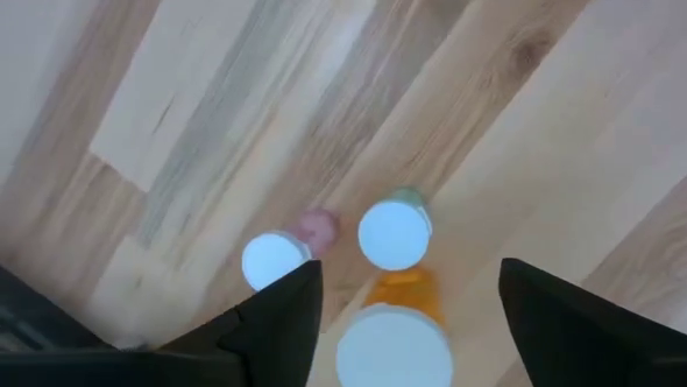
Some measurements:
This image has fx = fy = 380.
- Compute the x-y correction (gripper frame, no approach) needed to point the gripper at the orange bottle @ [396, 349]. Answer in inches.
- left 0.1 in, then down 1.7 in
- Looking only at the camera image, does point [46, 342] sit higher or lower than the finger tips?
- lower
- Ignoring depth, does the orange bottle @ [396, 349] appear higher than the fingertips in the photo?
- no
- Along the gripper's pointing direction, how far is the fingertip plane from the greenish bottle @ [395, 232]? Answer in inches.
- 1.2 in
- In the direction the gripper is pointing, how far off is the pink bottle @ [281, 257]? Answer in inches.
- 1.4 in
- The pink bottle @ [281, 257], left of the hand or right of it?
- left
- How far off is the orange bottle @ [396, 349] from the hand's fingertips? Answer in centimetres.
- 4.7 cm
